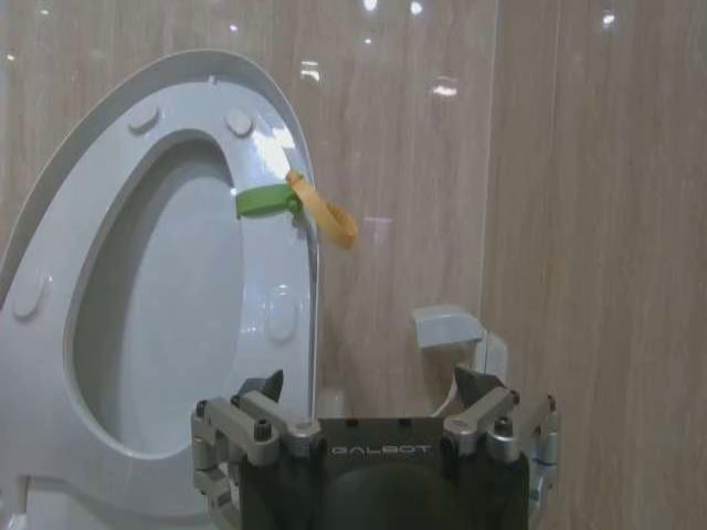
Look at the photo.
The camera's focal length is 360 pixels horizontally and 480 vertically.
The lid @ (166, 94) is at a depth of 19.0 inches.
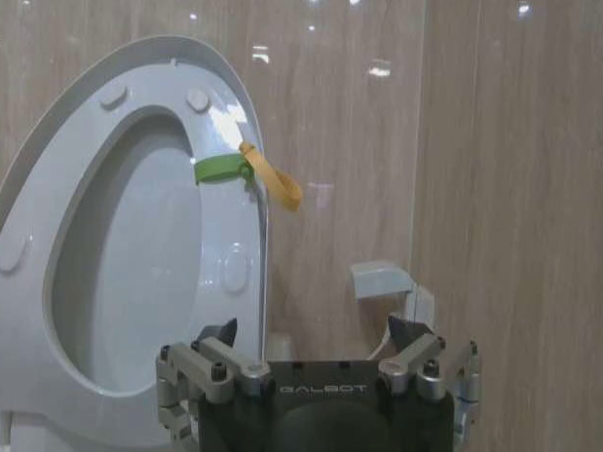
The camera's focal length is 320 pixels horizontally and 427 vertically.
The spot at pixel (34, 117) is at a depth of 29.3 inches.
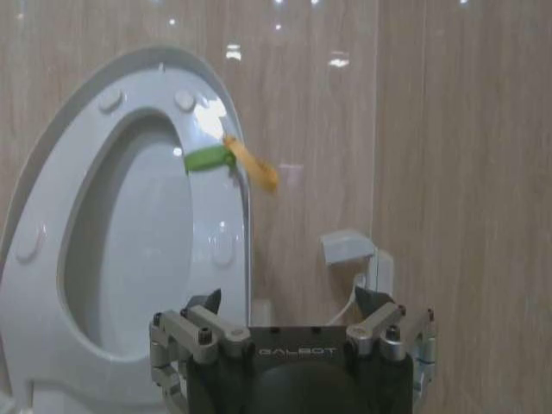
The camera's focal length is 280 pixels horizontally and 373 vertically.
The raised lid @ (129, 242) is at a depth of 18.5 inches.
